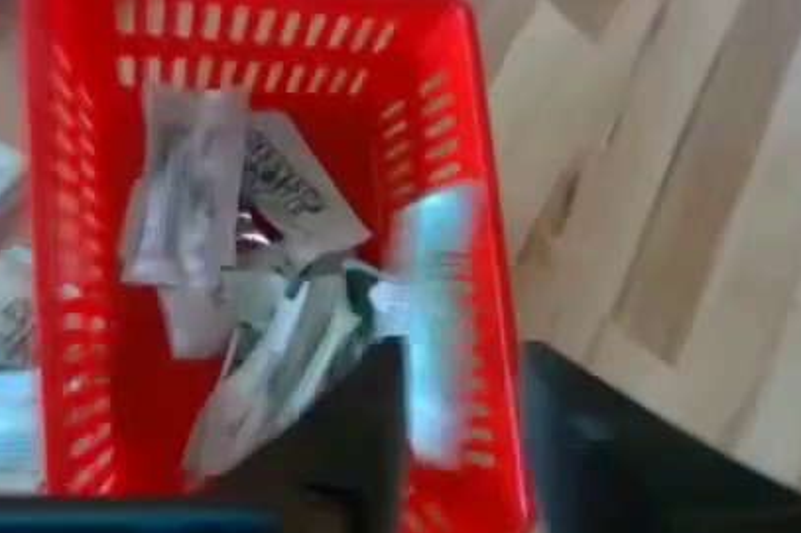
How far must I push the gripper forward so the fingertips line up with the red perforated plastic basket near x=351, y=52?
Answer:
About 10.5 centimeters, forward only.
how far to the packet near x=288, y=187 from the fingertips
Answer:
11.3 centimeters from the fingertips.
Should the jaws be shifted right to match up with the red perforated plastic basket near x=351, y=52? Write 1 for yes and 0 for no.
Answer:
0
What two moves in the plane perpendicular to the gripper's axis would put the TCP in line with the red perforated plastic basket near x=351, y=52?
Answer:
It's 2.9 centimeters to the left and 5.0 centimeters up.
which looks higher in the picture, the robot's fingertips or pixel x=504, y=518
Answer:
In the picture, the robot's fingertips appear higher than pixel x=504, y=518.
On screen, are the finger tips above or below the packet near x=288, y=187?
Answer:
In the shot, the finger tips are below the packet near x=288, y=187.
